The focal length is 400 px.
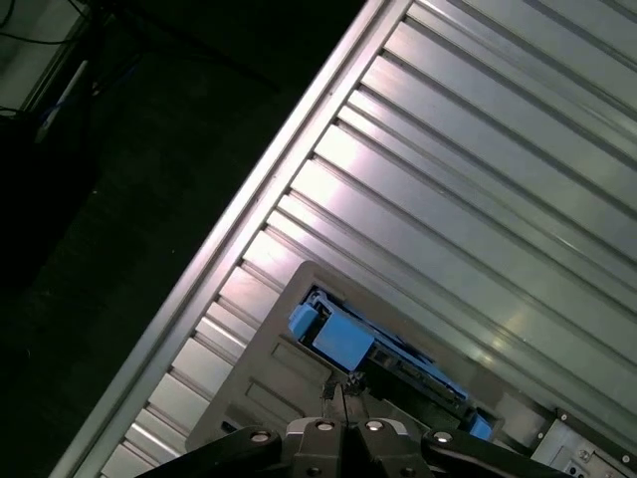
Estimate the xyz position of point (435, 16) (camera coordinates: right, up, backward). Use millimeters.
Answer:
(111, 216, -370)

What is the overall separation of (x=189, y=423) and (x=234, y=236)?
0.178m

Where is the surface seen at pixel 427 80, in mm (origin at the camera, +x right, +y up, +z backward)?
(102, 154, -369)

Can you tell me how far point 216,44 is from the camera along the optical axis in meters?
1.213

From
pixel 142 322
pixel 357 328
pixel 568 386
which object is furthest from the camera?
pixel 142 322

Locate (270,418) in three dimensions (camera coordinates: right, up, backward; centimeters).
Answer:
(-4.3, -15.4, -34.3)

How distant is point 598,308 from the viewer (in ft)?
1.178

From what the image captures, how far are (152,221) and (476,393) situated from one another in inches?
42.65

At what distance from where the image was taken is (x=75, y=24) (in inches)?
42.48

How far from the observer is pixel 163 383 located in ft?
1.190

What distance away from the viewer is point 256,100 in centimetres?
120.2

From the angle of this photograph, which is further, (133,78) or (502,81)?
(133,78)

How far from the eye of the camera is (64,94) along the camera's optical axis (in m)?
0.982

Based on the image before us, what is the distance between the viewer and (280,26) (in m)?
1.210

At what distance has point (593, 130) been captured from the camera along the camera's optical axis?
0.363 metres

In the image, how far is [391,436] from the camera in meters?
0.106

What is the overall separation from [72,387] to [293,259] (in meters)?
1.173

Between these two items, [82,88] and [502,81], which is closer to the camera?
[502,81]

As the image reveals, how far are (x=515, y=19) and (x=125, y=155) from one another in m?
1.148

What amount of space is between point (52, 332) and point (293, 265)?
1.168 m

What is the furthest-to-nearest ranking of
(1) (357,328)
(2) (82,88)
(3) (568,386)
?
(2) (82,88) > (3) (568,386) > (1) (357,328)

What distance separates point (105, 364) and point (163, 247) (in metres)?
0.398

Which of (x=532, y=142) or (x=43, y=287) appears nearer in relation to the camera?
(x=532, y=142)
